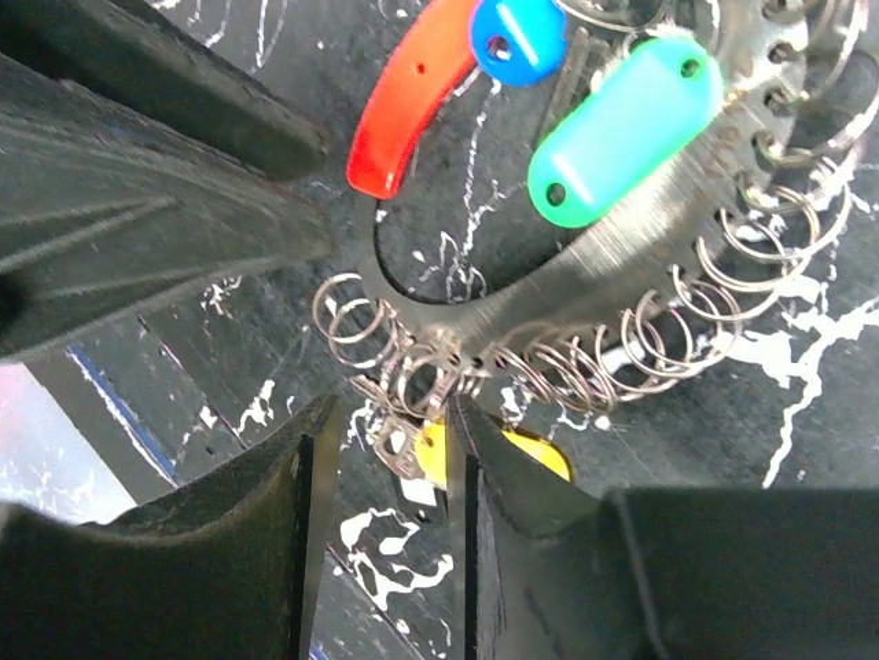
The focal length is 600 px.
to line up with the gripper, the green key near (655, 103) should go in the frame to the left.
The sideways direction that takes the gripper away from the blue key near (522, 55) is left.
